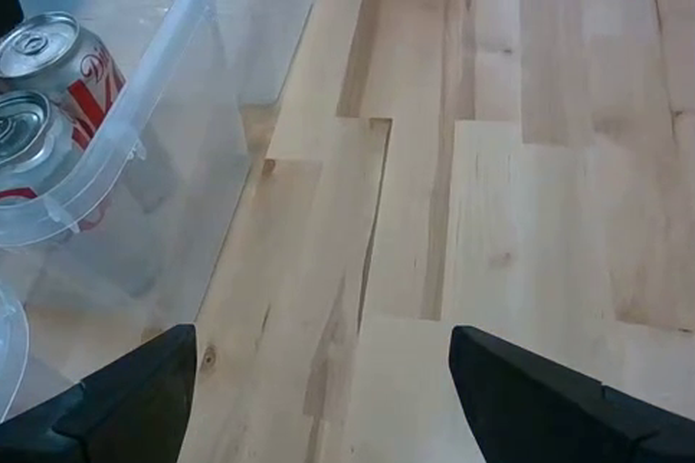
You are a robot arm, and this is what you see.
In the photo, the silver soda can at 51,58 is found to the left of the gripper.
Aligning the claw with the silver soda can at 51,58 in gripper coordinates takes 5.2 in to the left and 2.9 in up.
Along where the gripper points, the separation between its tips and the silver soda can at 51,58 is 6.6 in.
